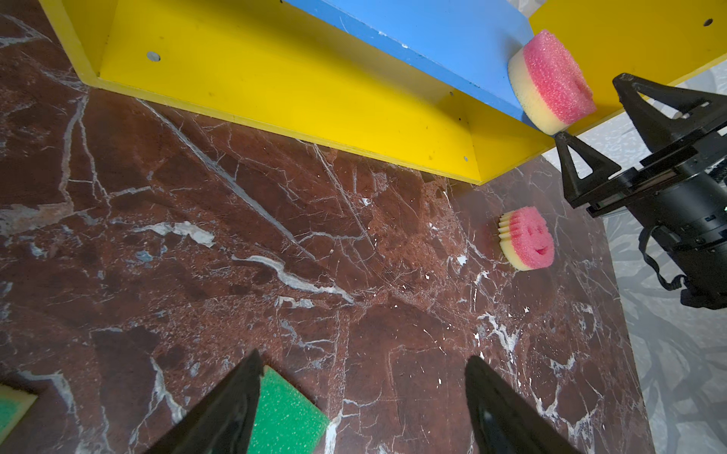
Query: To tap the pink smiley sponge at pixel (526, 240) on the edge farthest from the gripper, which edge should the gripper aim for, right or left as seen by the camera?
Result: right
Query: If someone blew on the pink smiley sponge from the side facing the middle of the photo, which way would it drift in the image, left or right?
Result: right
